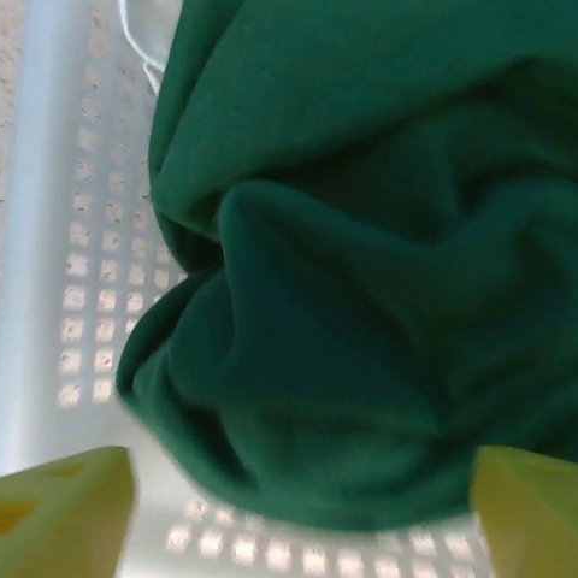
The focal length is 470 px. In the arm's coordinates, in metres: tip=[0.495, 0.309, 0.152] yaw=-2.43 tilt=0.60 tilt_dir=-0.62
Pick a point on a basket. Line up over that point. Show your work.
Basket: pixel (72, 217)
Spot straight below the gripper: (311, 455)
Gap right in the image ≈ -0.079 m
Gap up in the image ≈ 0.067 m
Image right, in the arm's axes = (cos(yaw), sin(yaw)) = (cos(-2.43), sin(-2.43)) = (-0.757, -0.653)
Image up, in the arm's axes = (-sin(yaw), cos(yaw)) = (0.653, -0.757)
Move = gap right × image right + gap up × image up = -0.079 × (-0.757, -0.653) + 0.067 × (0.653, -0.757) = (0.104, 0.001) m
New position = tip + move = (0.495, 0.309) + (0.104, 0.001) = (0.599, 0.310) m
Length of the move = √(0.104² + 0.001²) = 0.104 m
Lined up to begin with (within 0.02 m)? 0.104 ≥ 0.02, so no
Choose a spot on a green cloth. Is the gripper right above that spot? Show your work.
Green cloth: pixel (416, 198)
Spot straight below the gripper: (311, 455)
Gap right in the image ≈ 0.024 m
Gap up in the image ≈ 0.056 m
Image right, in the arm's axes = (cos(yaw), sin(yaw)) = (cos(-2.43), sin(-2.43)) = (-0.757, -0.653)
Image up, in the arm's axes = (-sin(yaw), cos(yaw)) = (0.653, -0.757)
Move = gap right × image right + gap up × image up = 0.024 × (-0.757, -0.653) + 0.056 × (0.653, -0.757) = (0.018, -0.058) m
New position = tip + move = (0.495, 0.309) + (0.018, -0.058) = (0.513, 0.251) m
Length of the move = √(0.018² + (-0.058)²) = 0.061 m
Lined up (within 0.02 m)? 0.061 ≥ 0.02, so no
